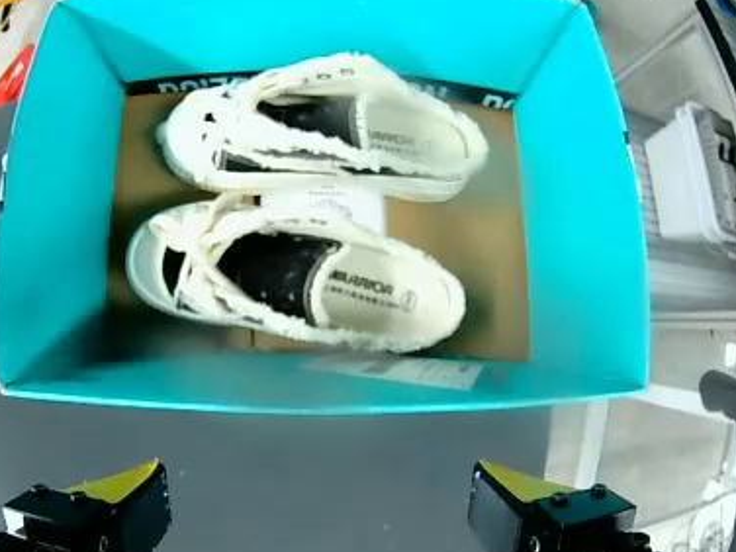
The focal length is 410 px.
- Distance of the teal shoebox located at [32, 235] from the lens in metres? No need to be exact. Number only.
= 0.21
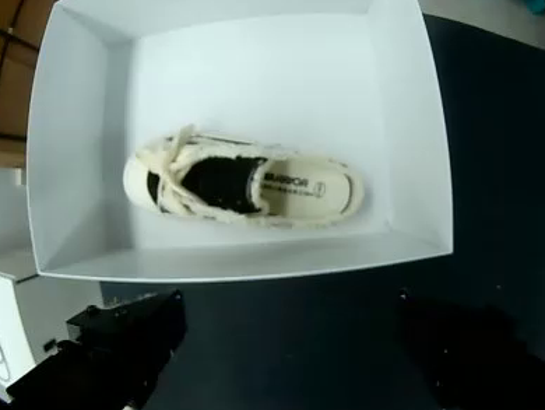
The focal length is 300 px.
- Distance of the white box located at [85, 129] from the lens in metres? No need to be exact. Number only.
= 0.31
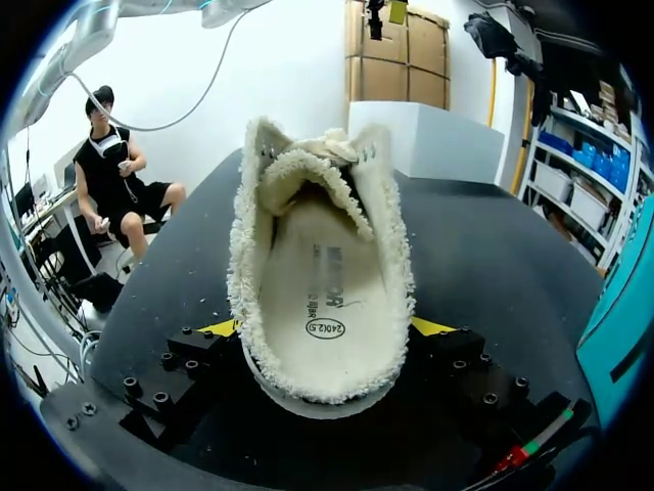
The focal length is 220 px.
- Distance of the tongue located at [304, 172] from the lens in metres? No need to be exact. Number only.
= 0.11
